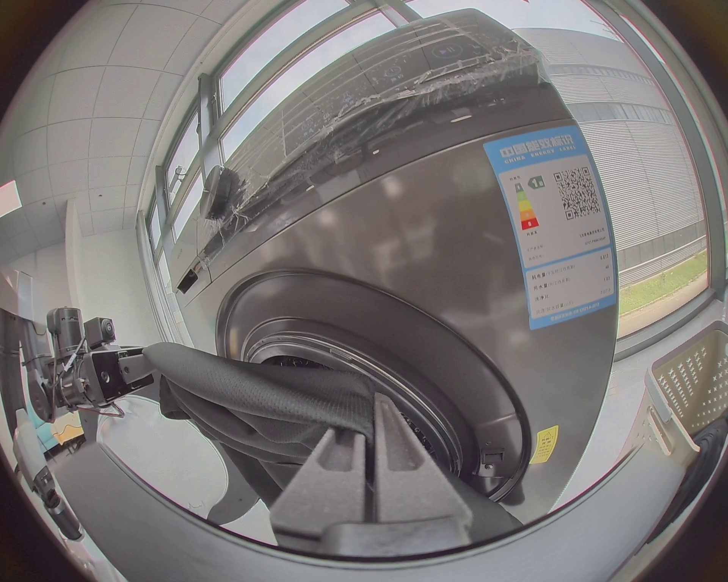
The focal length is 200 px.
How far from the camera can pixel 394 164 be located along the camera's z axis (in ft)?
0.34

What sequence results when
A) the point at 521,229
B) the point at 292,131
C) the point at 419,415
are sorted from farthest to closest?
the point at 419,415
the point at 292,131
the point at 521,229

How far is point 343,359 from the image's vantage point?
161mm

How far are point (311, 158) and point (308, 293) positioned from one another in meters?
0.10

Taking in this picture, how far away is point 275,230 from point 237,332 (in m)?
0.17

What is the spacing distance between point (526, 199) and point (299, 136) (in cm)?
15.1

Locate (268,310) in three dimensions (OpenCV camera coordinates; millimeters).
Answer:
(-99, 22, 193)

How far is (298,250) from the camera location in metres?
0.15

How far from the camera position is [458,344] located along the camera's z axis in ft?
0.39

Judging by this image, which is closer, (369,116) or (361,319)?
(369,116)

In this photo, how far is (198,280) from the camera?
24.0cm

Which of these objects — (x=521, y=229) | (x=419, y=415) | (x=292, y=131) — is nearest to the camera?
(x=521, y=229)

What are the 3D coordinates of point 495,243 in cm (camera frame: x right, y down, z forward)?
(7.2, -2.6, 9.4)

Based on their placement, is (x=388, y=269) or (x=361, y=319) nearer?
(x=388, y=269)

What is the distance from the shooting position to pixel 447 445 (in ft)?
0.48

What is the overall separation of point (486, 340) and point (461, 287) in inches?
1.54

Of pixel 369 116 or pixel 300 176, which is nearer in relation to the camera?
pixel 369 116

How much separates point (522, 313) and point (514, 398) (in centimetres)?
6.8

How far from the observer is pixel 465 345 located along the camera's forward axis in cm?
11.7

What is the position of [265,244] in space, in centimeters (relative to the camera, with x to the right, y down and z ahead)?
(-8.5, -3.9, 15.9)

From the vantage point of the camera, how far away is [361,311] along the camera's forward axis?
0.14 metres

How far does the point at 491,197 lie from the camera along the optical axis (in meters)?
0.09
